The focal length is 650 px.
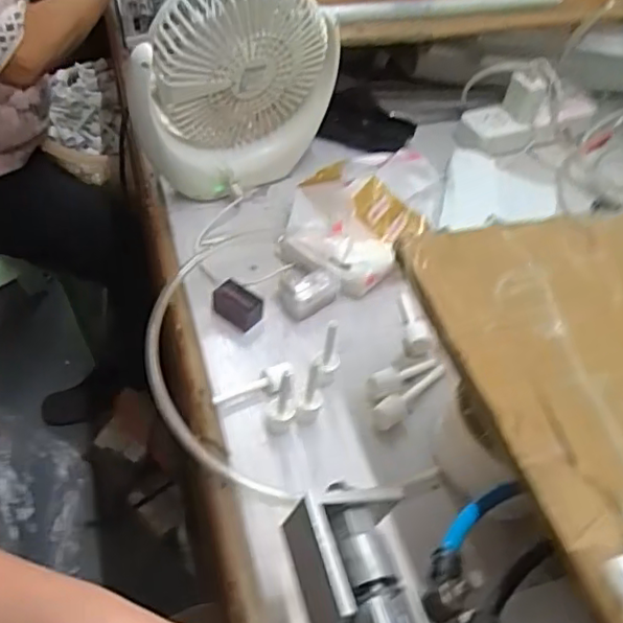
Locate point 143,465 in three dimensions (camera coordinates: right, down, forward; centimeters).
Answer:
(-29.4, 26.8, 112.3)

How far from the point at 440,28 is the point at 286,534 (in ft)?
1.844

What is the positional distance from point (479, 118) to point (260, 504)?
1.655 ft

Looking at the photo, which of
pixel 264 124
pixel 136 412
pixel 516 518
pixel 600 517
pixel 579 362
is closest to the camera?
pixel 600 517

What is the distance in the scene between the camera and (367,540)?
346 millimetres

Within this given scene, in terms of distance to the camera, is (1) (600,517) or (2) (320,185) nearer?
(1) (600,517)

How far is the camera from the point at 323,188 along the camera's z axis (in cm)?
58.1

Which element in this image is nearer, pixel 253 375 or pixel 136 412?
pixel 253 375

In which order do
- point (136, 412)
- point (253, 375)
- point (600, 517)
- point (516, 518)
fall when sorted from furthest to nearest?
point (136, 412)
point (253, 375)
point (516, 518)
point (600, 517)

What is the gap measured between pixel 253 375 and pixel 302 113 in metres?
0.281

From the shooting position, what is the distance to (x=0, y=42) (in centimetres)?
64.3

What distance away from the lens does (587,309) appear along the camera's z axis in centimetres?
38.4

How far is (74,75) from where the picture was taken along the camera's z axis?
105.7cm

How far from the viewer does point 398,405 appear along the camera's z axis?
49.0cm

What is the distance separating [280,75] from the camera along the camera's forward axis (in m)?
0.573

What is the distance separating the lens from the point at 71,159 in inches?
36.98

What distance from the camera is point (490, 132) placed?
0.724 meters

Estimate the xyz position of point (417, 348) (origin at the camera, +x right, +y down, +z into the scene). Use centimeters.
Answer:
(8.3, 2.9, 53.1)

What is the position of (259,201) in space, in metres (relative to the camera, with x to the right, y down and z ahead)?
(-0.054, -0.113, 0.654)

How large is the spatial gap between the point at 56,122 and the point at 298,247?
610 mm

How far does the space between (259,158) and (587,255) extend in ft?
1.132

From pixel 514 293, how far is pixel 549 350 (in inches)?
1.75

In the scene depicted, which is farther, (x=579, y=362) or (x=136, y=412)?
(x=136, y=412)
